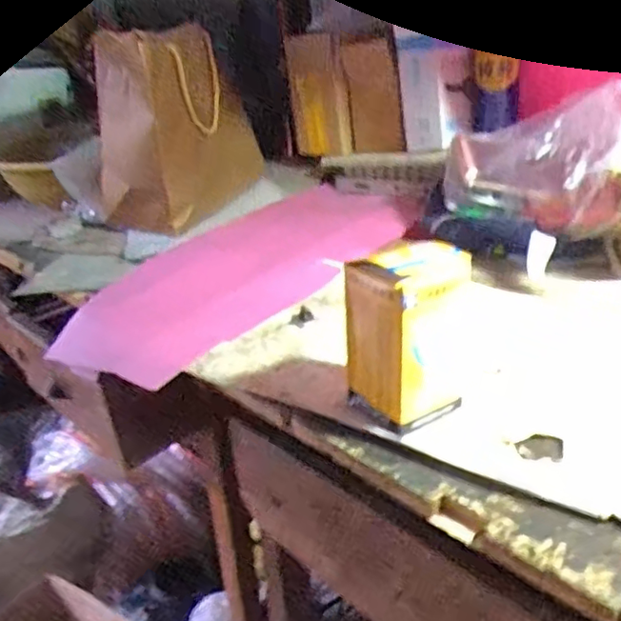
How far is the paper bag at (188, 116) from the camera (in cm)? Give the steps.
Endpoints: (177, 27), (177, 234)
Real size ≈ 32.7 cm
Size in pixels = 234 - 27 = 207 px
Focal length ≈ 620 px
Depth = focal length · real size / size in pixels = 620 · 32.7 / 207 = 97.9 cm
